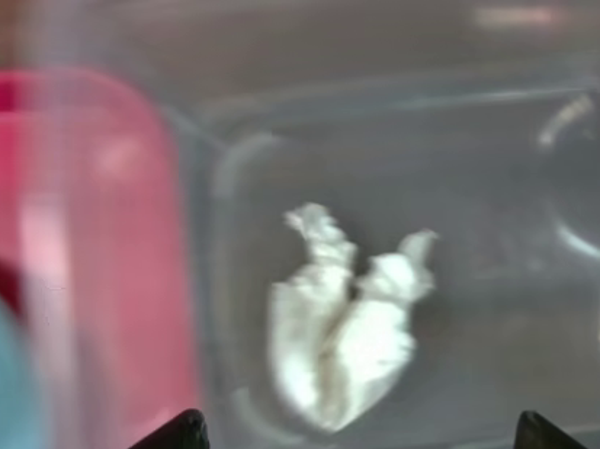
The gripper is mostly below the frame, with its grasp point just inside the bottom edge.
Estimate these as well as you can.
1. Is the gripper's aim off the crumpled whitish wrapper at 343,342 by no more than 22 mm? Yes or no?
No.
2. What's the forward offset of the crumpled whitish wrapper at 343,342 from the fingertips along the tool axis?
About 0.104 m along the axis.
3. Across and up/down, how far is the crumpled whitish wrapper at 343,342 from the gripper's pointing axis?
Go 0.008 m to the left and 0.050 m down.
